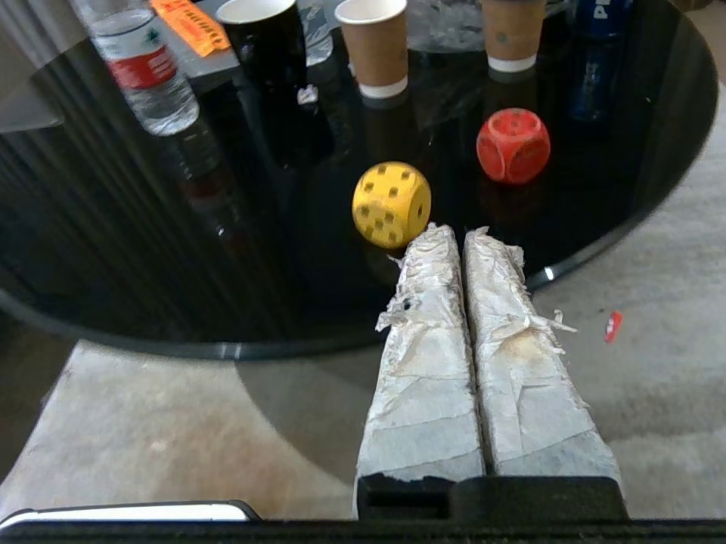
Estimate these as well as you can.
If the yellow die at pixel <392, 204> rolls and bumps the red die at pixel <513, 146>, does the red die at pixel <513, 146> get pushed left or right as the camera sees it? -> right
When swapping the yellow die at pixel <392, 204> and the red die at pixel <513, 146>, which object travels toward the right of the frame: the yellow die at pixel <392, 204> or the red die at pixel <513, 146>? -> the yellow die
